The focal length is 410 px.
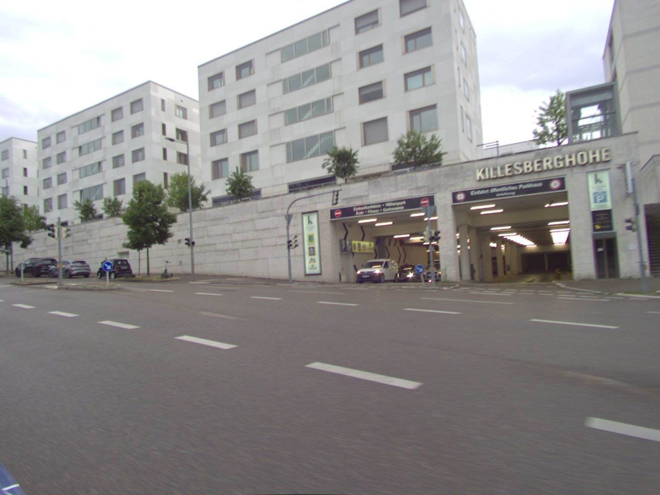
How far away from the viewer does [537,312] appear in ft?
32.1

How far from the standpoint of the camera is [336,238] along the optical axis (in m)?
30.8

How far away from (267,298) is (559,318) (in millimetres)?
8193

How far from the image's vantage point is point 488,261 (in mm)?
40218

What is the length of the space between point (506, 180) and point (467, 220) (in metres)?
6.69

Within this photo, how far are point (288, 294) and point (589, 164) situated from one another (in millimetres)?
17616

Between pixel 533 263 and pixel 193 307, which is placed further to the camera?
pixel 533 263

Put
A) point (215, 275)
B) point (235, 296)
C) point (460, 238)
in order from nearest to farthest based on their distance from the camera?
point (235, 296)
point (460, 238)
point (215, 275)

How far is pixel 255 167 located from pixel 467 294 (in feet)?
94.5

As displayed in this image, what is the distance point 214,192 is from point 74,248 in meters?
18.5

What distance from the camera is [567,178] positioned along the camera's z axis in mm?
22843

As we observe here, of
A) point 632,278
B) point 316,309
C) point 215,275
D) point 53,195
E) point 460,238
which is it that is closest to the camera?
point 316,309

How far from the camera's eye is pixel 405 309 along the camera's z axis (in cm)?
1041

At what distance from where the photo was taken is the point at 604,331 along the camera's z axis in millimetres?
7167

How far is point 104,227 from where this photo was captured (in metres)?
42.4

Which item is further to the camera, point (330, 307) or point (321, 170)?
point (321, 170)

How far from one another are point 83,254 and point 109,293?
34.4 meters

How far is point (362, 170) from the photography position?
33.3m

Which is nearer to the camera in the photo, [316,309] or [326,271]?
[316,309]

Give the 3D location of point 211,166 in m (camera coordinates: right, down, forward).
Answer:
(-12.30, -8.15, 41.84)

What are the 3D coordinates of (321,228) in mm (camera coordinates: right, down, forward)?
(-674, -1340, 29945)

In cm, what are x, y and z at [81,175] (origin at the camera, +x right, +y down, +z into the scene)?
(-3373, -953, 5390)

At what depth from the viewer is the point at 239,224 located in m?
33.7
